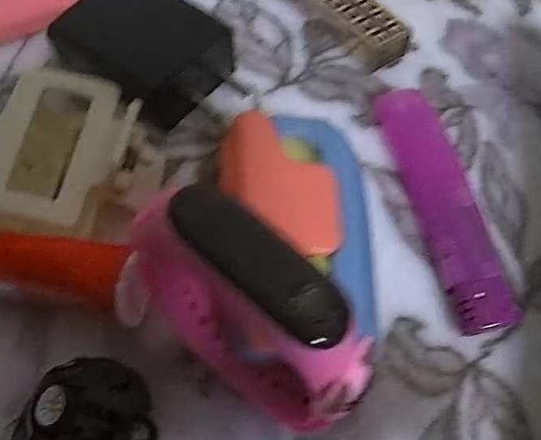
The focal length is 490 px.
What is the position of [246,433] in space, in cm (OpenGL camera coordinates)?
(-0.5, -5.8, -12.7)

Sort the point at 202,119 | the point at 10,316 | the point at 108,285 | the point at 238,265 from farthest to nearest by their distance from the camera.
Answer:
the point at 202,119 → the point at 10,316 → the point at 108,285 → the point at 238,265

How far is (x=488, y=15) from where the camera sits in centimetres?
19.0

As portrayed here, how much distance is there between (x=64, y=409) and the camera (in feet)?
0.324

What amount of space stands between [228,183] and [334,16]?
0.082 m

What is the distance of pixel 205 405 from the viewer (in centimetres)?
13.0

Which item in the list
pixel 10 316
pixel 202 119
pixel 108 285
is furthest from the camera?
pixel 202 119

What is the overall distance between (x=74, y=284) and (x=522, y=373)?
0.439 ft

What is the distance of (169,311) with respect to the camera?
0.422ft

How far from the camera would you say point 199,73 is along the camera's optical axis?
0.155 meters

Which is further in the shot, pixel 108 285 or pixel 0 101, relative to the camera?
pixel 0 101

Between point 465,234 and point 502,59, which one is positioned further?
point 502,59

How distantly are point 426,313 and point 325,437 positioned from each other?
4.7 cm

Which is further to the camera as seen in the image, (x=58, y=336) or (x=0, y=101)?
(x=0, y=101)

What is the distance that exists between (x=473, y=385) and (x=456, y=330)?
17 mm

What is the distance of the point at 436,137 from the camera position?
0.506ft

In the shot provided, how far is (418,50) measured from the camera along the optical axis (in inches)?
7.11

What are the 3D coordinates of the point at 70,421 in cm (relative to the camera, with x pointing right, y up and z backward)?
(-4.5, -4.5, -9.9)

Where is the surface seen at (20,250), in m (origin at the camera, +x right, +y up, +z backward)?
(-0.070, -0.007, -0.126)

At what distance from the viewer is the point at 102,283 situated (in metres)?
0.119

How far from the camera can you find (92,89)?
145 millimetres

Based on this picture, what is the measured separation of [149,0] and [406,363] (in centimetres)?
14.1

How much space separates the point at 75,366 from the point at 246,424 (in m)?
0.050
